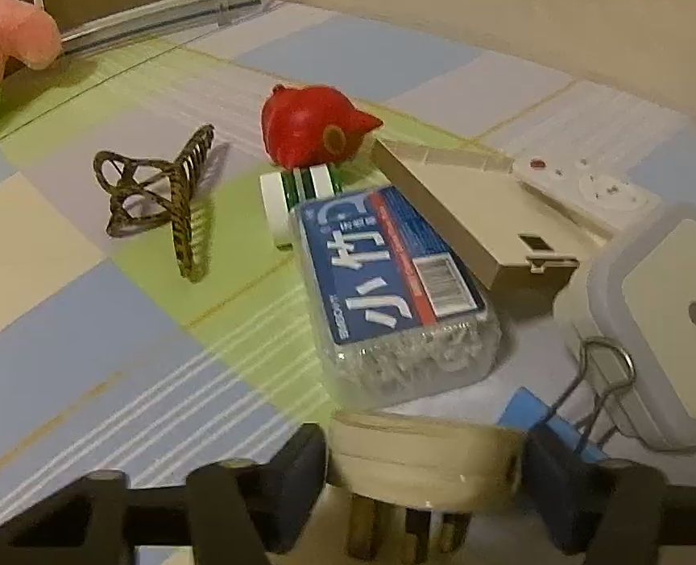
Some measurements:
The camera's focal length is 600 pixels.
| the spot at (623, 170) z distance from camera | 28.0 centimeters. |
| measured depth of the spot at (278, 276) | 24.8 centimeters. |
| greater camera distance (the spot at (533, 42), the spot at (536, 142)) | The spot at (533, 42). |
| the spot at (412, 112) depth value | 33.8 centimeters. |
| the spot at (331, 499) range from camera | 17.3 centimeters. |
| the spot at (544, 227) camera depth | 23.2 centimeters. |
